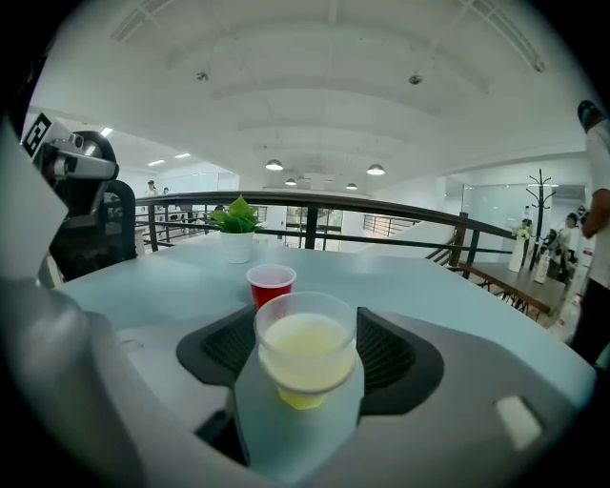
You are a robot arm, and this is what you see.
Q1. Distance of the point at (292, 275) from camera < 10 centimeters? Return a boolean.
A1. false

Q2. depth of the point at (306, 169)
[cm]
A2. Maybe 617.1 centimeters.

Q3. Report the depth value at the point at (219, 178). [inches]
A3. About 210.3 inches.

